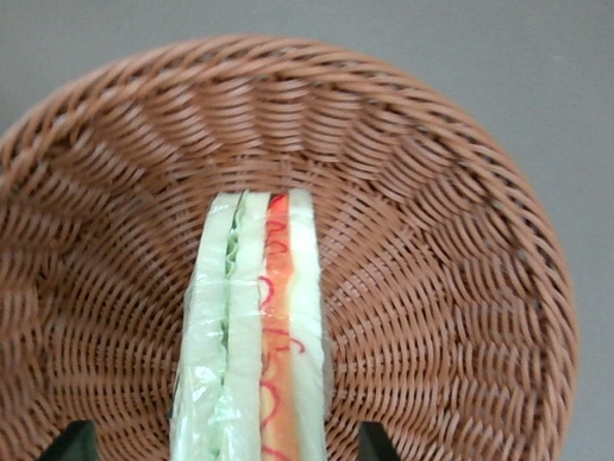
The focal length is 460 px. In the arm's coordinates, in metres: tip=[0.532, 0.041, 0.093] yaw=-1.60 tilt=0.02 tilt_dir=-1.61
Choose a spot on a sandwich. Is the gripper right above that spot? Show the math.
Sandwich: pixel (251, 396)
Spot straight below the gripper: (230, 430)
Error right in the image ≈ 0.008 m
Error up in the image ≈ 0.017 m
Image right, in the arm's axes = (cos(yaw), sin(yaw)) = (cos(-1.60), sin(-1.60)) = (-0.029, -1.000)
Image up, in the arm's axes = (-sin(yaw), cos(yaw)) = (1.000, -0.029)
Move = error right · image right + error up · image up = 0.008 · (-0.029, -1.000) + 0.017 · (1.000, -0.029) = (0.017, -0.008) m
New position = tip + move = (0.532, 0.041) + (0.017, -0.008) = (0.549, 0.033) m
Distance to move = √(0.017² + (-0.008)²) = 0.019 m
Lined up (within 0.02 m)? 0.019 < 0.02, so yes
